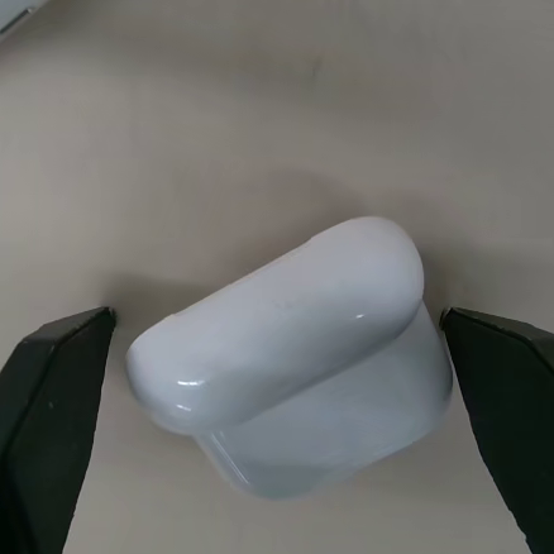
Query: In the real world, how wide is the white case? No need to be exact. Tell me briefly.
Result: Just about 5 centimetres.
